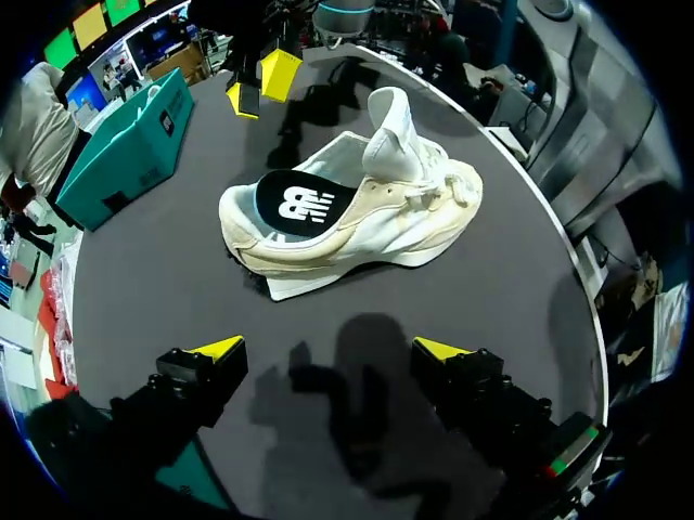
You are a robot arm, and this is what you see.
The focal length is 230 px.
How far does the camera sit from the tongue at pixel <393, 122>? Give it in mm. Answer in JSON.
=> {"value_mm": 114}
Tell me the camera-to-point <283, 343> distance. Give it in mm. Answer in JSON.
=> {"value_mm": 218}
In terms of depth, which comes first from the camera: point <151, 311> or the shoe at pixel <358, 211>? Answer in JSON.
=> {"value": "shoe at pixel <358, 211>"}
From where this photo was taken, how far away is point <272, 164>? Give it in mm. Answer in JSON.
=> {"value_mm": 317}
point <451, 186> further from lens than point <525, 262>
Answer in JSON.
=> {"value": false}
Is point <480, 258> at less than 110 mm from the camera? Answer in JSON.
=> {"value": false}
